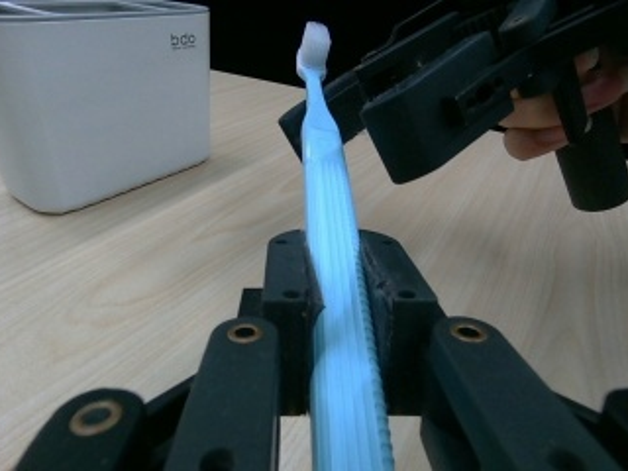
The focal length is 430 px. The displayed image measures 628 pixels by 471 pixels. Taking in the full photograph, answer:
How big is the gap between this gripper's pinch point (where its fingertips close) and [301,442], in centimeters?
7.6

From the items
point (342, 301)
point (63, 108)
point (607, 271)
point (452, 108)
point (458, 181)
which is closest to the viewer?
point (342, 301)

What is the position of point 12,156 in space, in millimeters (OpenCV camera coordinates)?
(-177, -47, 241)

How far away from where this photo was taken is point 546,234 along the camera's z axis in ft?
0.959

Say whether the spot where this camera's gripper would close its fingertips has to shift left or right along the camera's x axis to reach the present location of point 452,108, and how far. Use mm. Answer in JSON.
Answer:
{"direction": "right", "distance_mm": 31}

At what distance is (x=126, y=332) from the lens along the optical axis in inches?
7.31

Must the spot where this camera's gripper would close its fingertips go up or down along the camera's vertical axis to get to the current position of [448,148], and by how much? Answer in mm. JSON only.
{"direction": "up", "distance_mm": 31}

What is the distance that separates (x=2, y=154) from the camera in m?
0.246

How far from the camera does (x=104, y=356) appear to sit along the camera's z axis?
174 millimetres

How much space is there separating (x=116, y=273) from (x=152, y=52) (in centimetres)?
14.1

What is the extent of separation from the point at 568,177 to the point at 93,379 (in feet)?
0.719

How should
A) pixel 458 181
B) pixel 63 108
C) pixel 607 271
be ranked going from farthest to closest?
pixel 458 181
pixel 607 271
pixel 63 108

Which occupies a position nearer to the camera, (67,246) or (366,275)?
(366,275)

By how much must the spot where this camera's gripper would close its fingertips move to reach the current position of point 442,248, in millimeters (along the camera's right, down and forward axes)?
(74, 0, 154)

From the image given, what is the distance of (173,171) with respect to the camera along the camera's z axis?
319 millimetres

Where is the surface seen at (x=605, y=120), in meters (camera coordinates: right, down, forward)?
(0.117, -0.046, 0.175)

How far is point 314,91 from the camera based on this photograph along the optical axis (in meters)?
0.160

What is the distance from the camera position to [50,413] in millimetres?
150

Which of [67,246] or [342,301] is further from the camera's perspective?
[67,246]

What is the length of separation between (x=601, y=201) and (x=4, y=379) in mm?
258

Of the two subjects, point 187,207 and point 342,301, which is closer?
point 342,301

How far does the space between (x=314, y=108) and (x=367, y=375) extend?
0.104 m

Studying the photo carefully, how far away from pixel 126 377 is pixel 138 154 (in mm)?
170

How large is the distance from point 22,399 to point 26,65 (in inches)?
6.43

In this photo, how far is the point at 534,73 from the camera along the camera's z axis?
0.396 ft

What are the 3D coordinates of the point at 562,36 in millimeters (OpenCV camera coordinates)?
(66, -53, 115)

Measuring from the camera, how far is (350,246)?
0.084 meters
